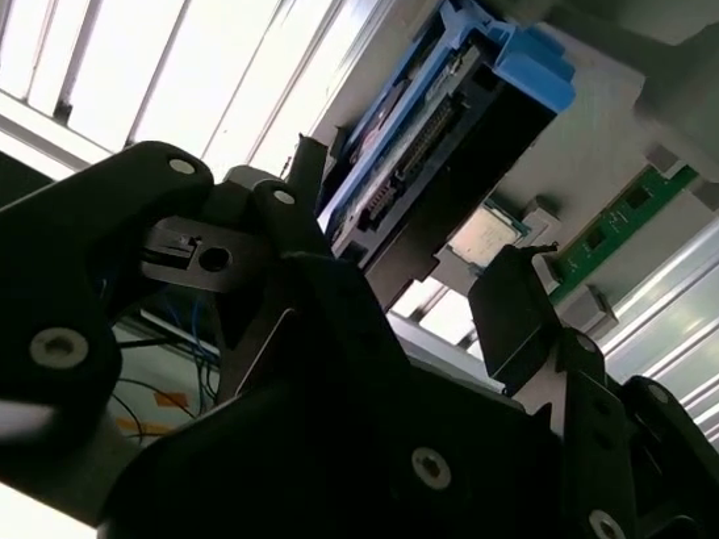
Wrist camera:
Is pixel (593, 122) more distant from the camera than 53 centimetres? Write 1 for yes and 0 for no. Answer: 0
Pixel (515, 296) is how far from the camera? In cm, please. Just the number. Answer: 13.6
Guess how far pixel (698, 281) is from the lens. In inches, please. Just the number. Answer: 12.1
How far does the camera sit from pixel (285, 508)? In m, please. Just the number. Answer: 0.061
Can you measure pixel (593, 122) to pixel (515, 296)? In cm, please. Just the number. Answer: 16.4
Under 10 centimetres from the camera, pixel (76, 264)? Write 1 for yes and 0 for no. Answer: 1
